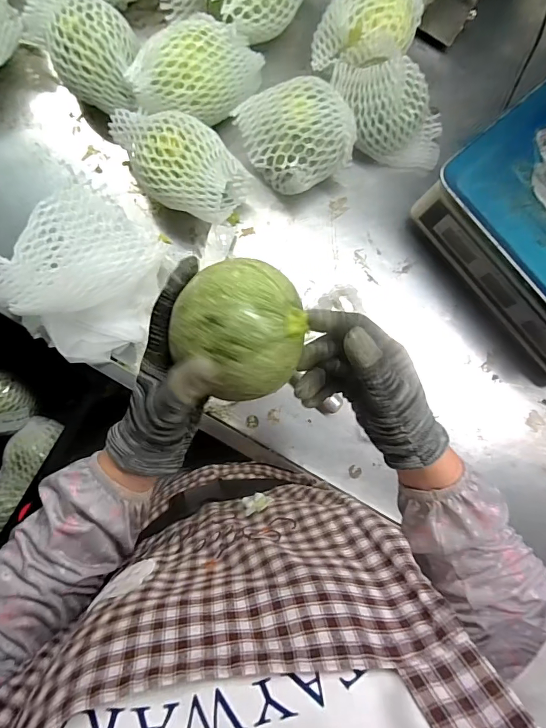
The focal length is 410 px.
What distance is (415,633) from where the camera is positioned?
0.632 ft

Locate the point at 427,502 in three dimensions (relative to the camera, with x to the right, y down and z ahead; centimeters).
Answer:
(12.3, 11.0, 32.6)

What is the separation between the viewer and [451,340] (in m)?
0.563

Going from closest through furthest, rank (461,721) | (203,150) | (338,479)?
(461,721)
(203,150)
(338,479)

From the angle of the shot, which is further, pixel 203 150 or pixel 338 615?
pixel 203 150

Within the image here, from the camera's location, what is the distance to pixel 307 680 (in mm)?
183

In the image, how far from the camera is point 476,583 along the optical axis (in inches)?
12.85

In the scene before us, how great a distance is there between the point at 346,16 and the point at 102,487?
0.579 meters

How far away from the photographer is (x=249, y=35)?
51.6 cm

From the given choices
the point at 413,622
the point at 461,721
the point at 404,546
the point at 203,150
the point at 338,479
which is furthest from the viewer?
the point at 338,479

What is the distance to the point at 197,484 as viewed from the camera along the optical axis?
44.4 centimetres

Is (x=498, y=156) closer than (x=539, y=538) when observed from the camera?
Yes

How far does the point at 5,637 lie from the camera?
27.5 cm

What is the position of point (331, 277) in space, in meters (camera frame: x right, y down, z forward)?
(0.079, -0.117, 0.557)

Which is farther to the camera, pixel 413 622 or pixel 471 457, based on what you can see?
pixel 471 457

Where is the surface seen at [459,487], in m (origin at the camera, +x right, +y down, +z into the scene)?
(0.142, 0.094, 0.313)

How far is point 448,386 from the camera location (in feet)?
1.828

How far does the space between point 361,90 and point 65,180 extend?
399 millimetres

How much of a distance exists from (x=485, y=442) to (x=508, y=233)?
0.271m

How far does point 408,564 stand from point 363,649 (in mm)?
57

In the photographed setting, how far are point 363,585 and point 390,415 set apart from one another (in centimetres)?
11.4

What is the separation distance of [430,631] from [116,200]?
0.567 metres

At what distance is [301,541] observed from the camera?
0.273 m
